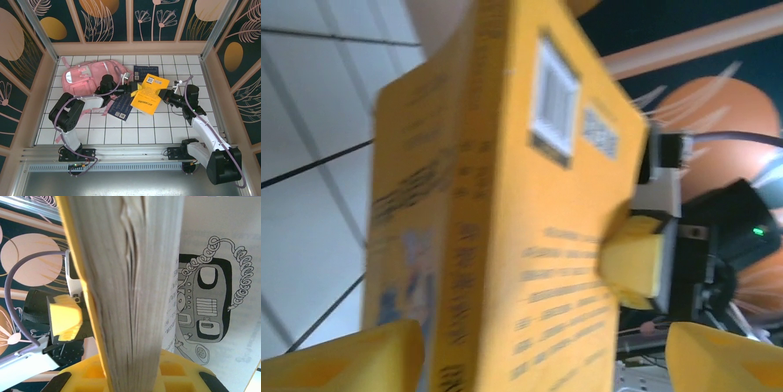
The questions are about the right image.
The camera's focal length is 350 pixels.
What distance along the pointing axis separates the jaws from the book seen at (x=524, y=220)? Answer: 2.7 centimeters.
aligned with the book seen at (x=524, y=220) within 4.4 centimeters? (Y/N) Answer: Y.
